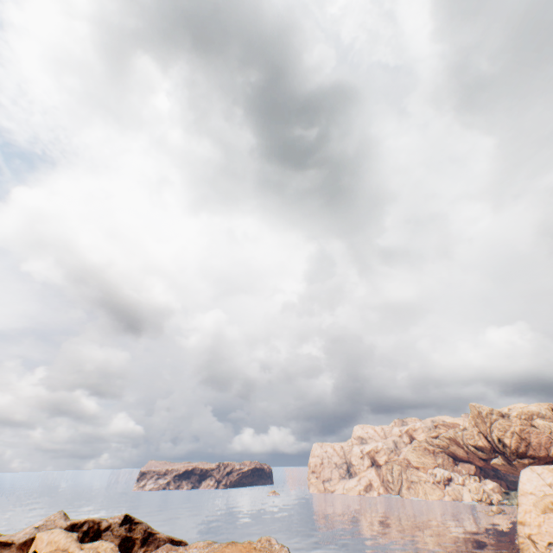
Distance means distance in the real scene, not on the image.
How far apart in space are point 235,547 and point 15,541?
47.5m

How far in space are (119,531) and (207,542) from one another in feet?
93.9

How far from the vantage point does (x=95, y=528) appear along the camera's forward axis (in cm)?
6225

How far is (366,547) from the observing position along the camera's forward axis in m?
77.2

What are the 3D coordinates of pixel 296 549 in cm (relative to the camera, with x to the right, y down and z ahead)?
(556, 7462, 7569)

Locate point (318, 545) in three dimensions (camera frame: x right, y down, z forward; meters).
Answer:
(11.89, 76.35, 78.44)

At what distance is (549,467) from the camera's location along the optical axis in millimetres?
70688

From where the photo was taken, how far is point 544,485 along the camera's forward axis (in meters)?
69.0

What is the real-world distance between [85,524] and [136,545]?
13.4 meters

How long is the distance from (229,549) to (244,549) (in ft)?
6.73

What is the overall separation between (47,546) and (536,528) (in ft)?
343

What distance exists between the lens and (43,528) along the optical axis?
56.8 meters

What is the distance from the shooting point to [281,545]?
53250mm

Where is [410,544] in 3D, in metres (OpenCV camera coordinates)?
(38.54, 76.96, 79.31)

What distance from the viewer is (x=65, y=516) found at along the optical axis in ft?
206

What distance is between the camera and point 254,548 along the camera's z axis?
38406 mm

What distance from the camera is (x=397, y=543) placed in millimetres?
79938

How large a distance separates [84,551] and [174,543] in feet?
106
